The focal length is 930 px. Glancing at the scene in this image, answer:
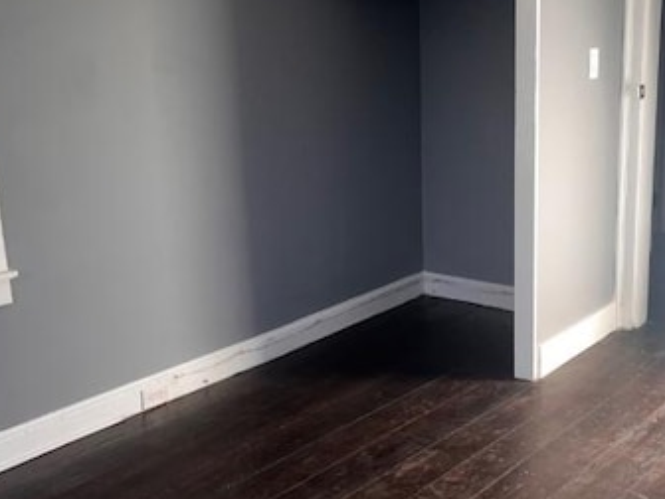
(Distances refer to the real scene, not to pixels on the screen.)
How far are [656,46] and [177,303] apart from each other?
2274 mm

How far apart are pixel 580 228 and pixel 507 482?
1.33 metres

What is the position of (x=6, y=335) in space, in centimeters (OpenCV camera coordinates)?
(-107, 28, 313)

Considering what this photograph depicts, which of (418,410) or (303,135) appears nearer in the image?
(418,410)

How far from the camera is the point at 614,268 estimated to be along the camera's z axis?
161 inches

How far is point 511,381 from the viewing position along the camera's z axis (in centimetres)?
366

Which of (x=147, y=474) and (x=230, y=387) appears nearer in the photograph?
(x=147, y=474)

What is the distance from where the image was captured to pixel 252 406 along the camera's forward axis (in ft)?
11.7

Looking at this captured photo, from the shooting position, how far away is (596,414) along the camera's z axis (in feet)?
10.9

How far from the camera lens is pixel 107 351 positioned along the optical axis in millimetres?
3436

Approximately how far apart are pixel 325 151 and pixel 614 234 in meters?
1.34

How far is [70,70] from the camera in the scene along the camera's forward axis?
319cm

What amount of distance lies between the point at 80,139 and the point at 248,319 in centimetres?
109

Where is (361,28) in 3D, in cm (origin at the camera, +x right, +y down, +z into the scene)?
(13, -101, 422)

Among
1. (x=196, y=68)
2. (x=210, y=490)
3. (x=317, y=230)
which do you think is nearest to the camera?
(x=210, y=490)

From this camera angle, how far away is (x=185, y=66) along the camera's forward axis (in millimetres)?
3528

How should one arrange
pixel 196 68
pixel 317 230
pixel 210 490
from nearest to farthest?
pixel 210 490, pixel 196 68, pixel 317 230

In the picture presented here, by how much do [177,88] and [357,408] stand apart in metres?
1.38

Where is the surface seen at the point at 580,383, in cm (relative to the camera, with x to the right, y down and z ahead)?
(98, 53, 359)

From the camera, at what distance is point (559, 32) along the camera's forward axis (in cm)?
344

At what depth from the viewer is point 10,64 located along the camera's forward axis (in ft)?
9.93

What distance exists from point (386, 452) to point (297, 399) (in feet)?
1.97

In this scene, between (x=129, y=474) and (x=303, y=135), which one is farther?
(x=303, y=135)
